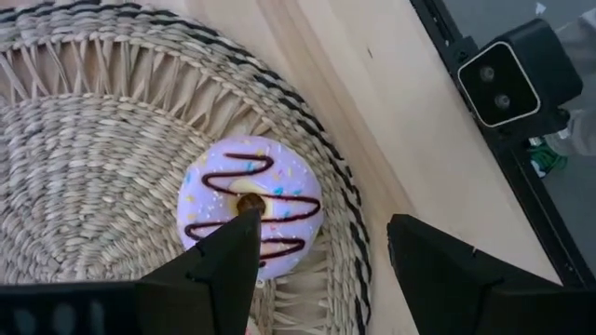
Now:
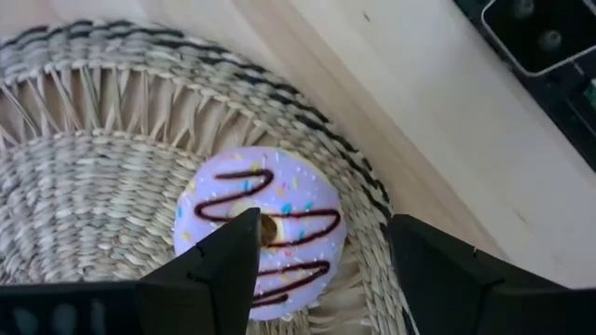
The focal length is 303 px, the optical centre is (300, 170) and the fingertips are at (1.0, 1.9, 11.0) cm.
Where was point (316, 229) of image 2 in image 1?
[299, 212]
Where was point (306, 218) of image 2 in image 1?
[293, 202]
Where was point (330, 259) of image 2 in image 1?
[306, 238]
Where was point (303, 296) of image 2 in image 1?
[277, 266]
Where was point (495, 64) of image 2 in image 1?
[463, 111]
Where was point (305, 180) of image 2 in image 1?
[298, 172]
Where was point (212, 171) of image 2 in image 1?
[223, 150]
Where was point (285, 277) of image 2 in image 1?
[266, 247]
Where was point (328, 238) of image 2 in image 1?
[307, 222]
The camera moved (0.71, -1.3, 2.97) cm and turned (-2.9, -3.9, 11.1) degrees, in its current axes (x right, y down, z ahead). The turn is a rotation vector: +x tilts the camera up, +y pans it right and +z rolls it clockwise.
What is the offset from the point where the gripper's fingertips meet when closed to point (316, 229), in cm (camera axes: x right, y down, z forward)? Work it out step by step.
In image 1: (299, 212)
Lens distortion: small
Without the rotation = (299, 212) rotated by (2.9, 3.9, -11.1) degrees = (326, 194)
Parallax in y = 194 - 229 = -35 px
Pixels from centre = 194 - 170 = 24 px
Depth = (focal length * move down - pixels from centre * move ahead) / parallax = (303 * (-1.3) - 24 * 2.97) / (-35) = (-393.9 - 71.28) / (-35) = -465.18 / (-35) = 13.3 cm
Right of the camera = (x - centre x) * depth / focal length = (316 - 300) * 13.3 / 303 = 0.7 cm
Down from the camera = (y - centre y) * depth / focal length = (229 - 170) * 13.3 / 303 = 2.6 cm
From the fingertips = (right, down, depth) - fingertips = (0.7, 2.6, 13.3) - (1.0, 1.9, 11.0) = (-0.3, 0.7, 2.3) cm
If I closed now, would that point be between the fingertips? no
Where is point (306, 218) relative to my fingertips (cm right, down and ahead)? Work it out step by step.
In image 1: (293, 202)
Lens distortion: small
Without the rotation = (293, 202) rotated by (2.9, 3.9, -11.1) degrees = (318, 185)
Parallax in y = 185 - 218 = -33 px
Pixels from centre = 185 - 170 = 15 px
Depth = (focal length * move down - pixels from centre * move ahead) / parallax = (303 * (-1.3) - 15 * 2.97) / (-33) = (-393.9 - 44.55) / (-33) = -438.45 / (-33) = 13.3 cm
Right of the camera = (x - centre x) * depth / focal length = (306 - 300) * 13.3 / 303 = 0.3 cm
Down from the camera = (y - centre y) * depth / focal length = (218 - 170) * 13.3 / 303 = 2.1 cm
From the fingertips = (right, down, depth) - fingertips = (0.3, 2.1, 13.3) - (1.0, 1.9, 11.0) = (-0.7, 0.2, 2.3) cm
If I closed now, would that point be between the fingertips? no
